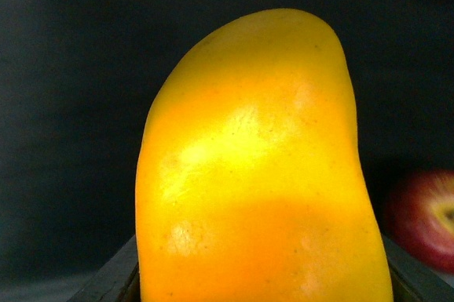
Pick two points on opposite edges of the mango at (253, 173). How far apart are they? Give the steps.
Real size ≈ 5.2 cm
Endpoints: (135, 177), (362, 170)
Size in pixels = √((362 − 135)² + (177 − 170)²) = 227 px
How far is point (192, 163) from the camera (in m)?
0.065
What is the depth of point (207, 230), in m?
0.062
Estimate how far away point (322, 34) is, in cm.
7.6
